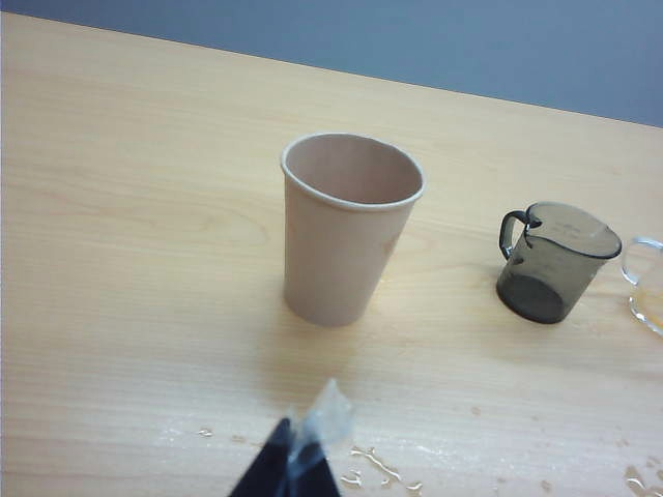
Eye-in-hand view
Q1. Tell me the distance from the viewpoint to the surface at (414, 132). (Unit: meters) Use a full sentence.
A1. The surface at (414, 132) lies at roughly 0.526m from the camera.

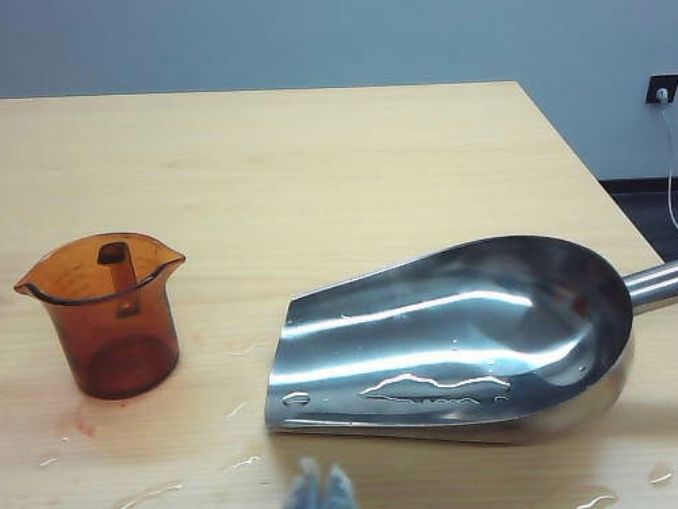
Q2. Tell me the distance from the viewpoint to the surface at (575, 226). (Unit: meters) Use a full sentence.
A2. The surface at (575, 226) lies at roughly 0.410m from the camera.

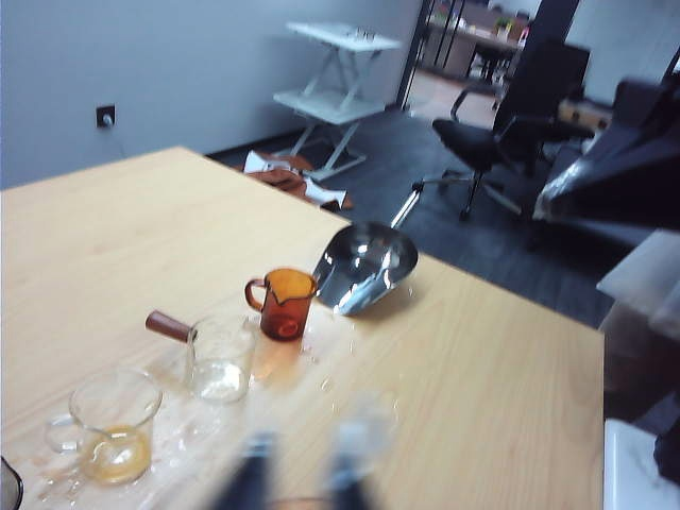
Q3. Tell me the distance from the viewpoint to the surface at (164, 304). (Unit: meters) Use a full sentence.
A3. The surface at (164, 304) lies at roughly 0.537m from the camera.

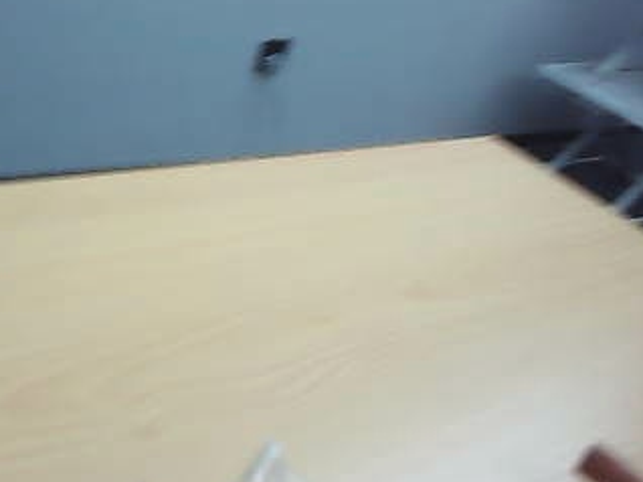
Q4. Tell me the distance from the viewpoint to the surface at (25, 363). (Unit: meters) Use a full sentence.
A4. The surface at (25, 363) lies at roughly 0.452m from the camera.

